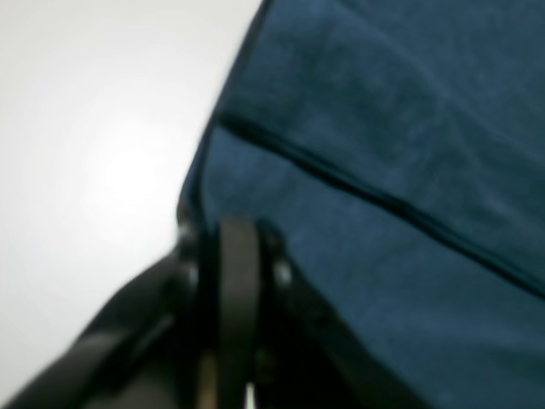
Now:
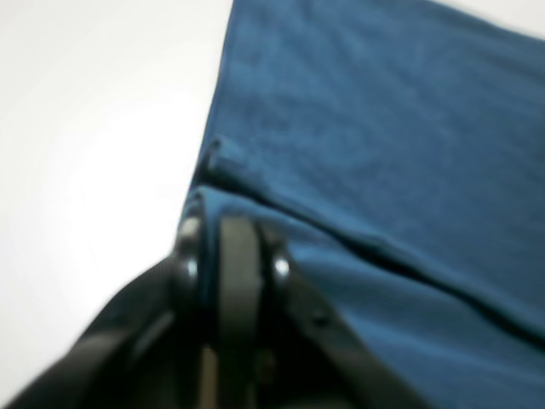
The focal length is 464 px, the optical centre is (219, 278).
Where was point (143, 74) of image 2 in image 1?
out of view
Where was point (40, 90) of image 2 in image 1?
out of view
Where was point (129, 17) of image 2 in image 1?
out of view
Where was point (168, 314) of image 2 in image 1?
on the gripper
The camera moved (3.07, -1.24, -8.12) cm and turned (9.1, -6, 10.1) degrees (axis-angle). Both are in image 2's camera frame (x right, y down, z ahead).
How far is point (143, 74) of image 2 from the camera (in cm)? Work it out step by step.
In image 1: out of view, so can't triangulate
Depth ≈ 25.1 cm
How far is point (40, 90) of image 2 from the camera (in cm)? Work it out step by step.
In image 1: out of view, so can't triangulate
Depth ≈ 23.7 cm
